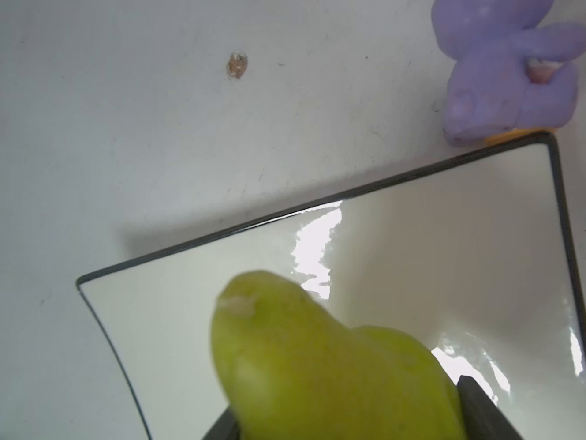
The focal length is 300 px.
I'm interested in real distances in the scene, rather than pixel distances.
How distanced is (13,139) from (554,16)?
27.9 cm

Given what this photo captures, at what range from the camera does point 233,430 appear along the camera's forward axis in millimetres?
73

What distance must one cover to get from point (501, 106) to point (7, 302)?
0.292m

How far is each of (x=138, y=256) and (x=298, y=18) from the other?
0.141m

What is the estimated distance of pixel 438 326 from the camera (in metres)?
0.113

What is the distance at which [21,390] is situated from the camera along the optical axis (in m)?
0.222

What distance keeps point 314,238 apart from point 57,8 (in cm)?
18.2

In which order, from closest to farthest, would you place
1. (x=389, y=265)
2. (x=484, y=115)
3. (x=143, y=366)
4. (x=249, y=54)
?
(x=484, y=115)
(x=389, y=265)
(x=249, y=54)
(x=143, y=366)

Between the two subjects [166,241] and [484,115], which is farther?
[166,241]

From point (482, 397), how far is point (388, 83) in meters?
0.110

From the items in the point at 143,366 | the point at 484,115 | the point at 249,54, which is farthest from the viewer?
the point at 143,366

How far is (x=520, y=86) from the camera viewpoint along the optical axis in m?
0.090

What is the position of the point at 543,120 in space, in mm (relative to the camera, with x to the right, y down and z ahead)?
(88, -33, 91)

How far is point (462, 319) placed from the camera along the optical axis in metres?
0.110

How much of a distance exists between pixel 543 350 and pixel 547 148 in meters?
0.074

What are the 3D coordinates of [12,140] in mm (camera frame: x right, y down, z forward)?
(-160, -43, 203)

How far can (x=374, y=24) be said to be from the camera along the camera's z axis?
121 millimetres

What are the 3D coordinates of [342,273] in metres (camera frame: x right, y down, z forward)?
(0.023, 0.022, 0.128)

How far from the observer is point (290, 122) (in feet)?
0.454

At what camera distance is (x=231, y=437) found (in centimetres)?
7.1

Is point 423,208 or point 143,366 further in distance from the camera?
point 143,366

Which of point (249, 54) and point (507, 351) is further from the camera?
point (249, 54)

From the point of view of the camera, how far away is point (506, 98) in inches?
3.54
